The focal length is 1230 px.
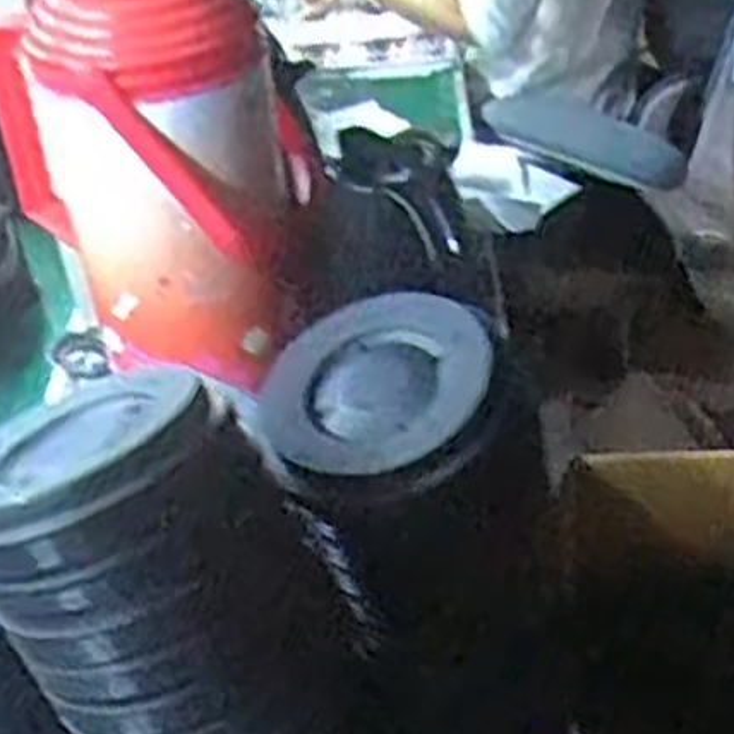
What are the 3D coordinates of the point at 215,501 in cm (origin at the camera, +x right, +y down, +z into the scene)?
(-6.3, 5.6, 51.5)

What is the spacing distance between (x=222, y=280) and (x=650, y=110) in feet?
2.137

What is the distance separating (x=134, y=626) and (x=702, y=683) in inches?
19.34

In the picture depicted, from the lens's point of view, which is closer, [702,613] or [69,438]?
[69,438]

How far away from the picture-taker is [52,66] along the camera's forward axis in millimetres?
802

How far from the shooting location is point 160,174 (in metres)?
0.791

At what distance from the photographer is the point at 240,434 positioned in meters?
0.514

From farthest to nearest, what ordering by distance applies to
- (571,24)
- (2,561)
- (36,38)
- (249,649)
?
1. (571,24)
2. (36,38)
3. (249,649)
4. (2,561)

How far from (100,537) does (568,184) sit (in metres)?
0.909

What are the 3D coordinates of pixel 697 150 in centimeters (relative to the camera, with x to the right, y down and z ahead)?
(35.4, -23.2, 131.2)

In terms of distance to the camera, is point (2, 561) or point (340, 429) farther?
point (340, 429)

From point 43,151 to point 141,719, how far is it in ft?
1.627

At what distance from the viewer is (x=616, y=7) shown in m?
1.296

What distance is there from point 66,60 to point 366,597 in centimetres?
40.3

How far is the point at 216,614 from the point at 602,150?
97.9 centimetres

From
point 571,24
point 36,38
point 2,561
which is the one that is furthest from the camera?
point 571,24

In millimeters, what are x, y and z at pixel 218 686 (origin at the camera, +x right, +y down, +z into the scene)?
(-62, 135, 515)

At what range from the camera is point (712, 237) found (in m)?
1.435

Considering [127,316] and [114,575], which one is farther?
[127,316]

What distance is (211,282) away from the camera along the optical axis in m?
0.835

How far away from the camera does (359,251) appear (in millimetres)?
782

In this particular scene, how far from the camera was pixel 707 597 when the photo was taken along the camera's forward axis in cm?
88.5

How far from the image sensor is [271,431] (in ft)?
1.802
